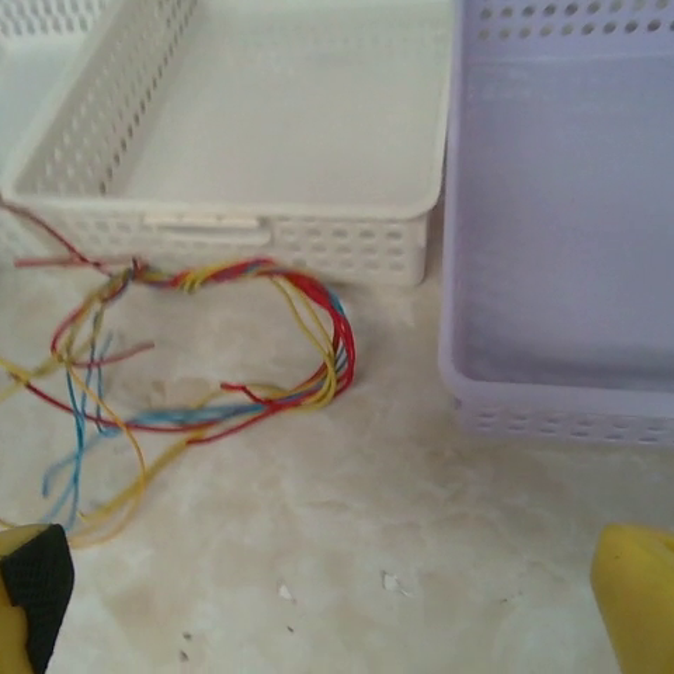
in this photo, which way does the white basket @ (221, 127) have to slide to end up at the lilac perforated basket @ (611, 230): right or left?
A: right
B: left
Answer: A
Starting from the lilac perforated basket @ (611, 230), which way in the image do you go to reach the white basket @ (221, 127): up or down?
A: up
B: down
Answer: A
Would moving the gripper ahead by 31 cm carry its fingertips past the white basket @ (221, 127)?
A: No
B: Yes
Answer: A
